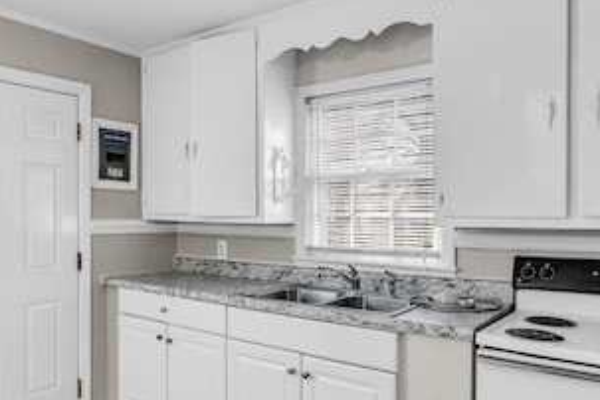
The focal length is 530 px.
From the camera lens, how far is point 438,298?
101 inches

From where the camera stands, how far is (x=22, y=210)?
2.87 metres

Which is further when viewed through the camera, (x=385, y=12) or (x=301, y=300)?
(x=301, y=300)

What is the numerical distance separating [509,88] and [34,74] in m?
2.49

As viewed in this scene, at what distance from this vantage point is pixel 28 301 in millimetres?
2888

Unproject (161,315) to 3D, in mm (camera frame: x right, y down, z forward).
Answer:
(-796, 663, 2909)

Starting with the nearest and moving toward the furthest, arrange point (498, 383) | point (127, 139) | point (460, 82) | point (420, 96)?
point (498, 383), point (460, 82), point (420, 96), point (127, 139)

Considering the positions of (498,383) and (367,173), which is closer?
(498,383)

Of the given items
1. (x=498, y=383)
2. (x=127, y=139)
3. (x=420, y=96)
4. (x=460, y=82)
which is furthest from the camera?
(x=127, y=139)

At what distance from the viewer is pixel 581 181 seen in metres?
2.01

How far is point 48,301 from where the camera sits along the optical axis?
9.78ft

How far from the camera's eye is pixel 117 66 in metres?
3.42

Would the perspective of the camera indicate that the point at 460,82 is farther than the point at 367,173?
No

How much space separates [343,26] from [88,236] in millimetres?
1951

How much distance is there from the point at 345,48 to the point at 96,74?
1567 millimetres

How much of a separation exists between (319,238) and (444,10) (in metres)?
1.41

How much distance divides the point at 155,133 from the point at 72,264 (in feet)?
3.25

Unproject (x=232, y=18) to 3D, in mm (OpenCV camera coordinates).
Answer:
(-398, -1032, 3055)

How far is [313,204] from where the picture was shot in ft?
10.3

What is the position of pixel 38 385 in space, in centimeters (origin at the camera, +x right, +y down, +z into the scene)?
(-153, 109, 292)

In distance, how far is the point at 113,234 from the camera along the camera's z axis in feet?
11.0

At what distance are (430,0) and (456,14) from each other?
19cm

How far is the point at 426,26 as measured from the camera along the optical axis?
8.83 feet
